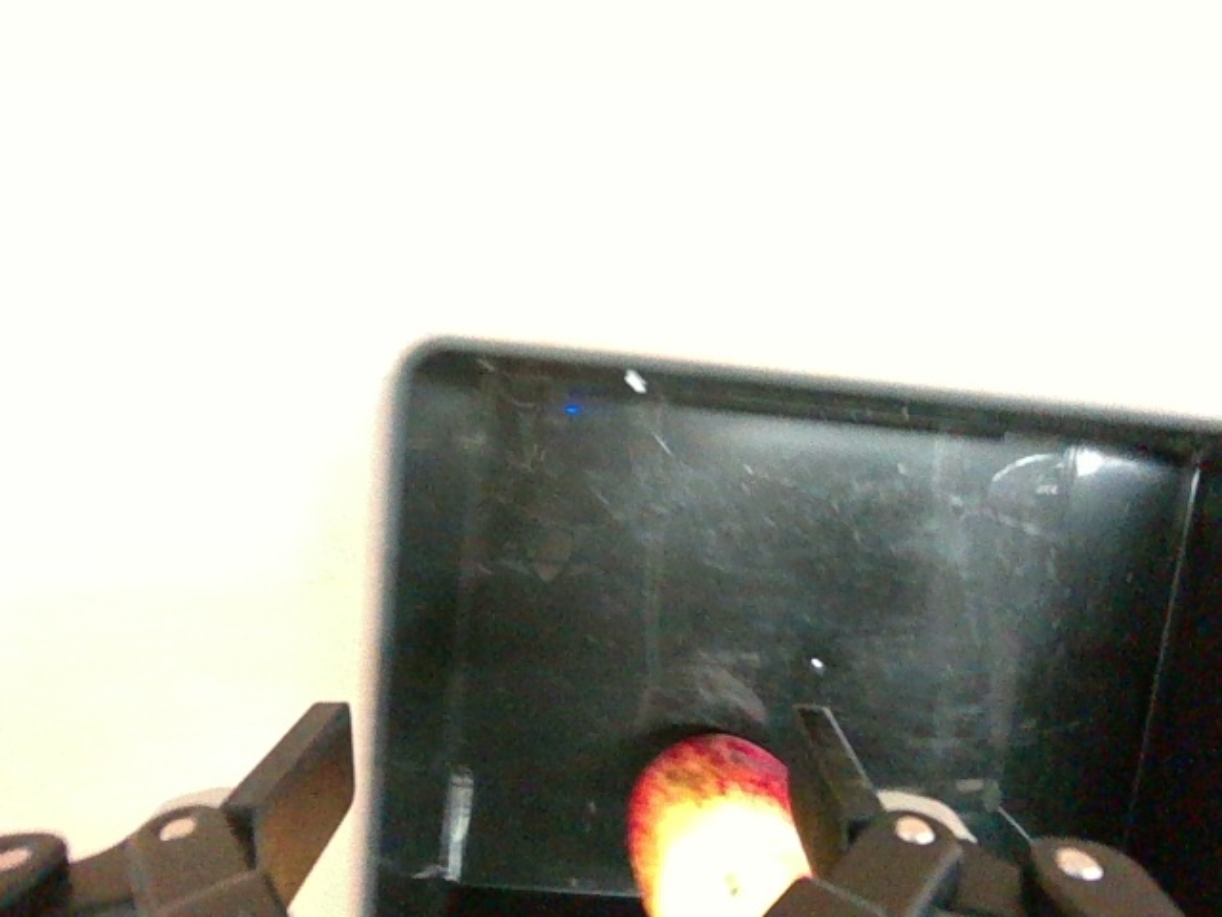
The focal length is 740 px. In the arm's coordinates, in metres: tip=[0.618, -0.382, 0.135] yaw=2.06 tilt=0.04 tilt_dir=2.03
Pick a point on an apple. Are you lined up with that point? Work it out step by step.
Apple: at (711, 820)
Going straight down, the gripper lands at: (580, 588)
Error right in the picture ≈ 0.044 m
Error up in the picture ≈ -0.066 m
Picture right, in the arm's axes = (cos(yaw), sin(yaw)) = (cos(2.06), sin(2.06)) = (-0.470, 0.883)
Picture up, in the arm's axes = (-sin(yaw), cos(yaw)) = (-0.883, -0.470)
Move = error right × picture right + error up × picture up = 0.044 × (-0.470, 0.883) + (-0.066) × (-0.883, -0.470) = (0.038, 0.070) m
Goal = tip + move = (0.618, -0.382) + (0.038, 0.070) = (0.656, -0.312) m
Distance to move = √(0.038² + 0.070²) = 0.080 m
Lined up (within 0.02 m)? 0.080 ≥ 0.02, so no
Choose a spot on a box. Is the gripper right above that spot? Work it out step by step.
Box: at (392, 572)
Going straight down, the gripper lands at: (580, 588)
Error right in the picture ≈ -0.052 m
Error up in the picture ≈ 0.029 m
Picture right, in the arm's axes = (cos(yaw), sin(yaw)) = (cos(2.06), sin(2.06)) = (-0.470, 0.883)
Picture up, in the arm's axes = (-sin(yaw), cos(yaw)) = (-0.883, -0.470)
Move = error right × picture right + error up × picture up = -0.052 × (-0.470, 0.883) + 0.029 × (-0.883, -0.470) = (-0.001, -0.060) m
Goal = tip + move = (0.618, -0.382) + (-0.001, -0.060) = (0.617, -0.442) m
Distance to move = √((-0.001)² + (-0.060)²) = 0.060 m
Lined up (within 0.02 m)? 0.060 ≥ 0.02, so no
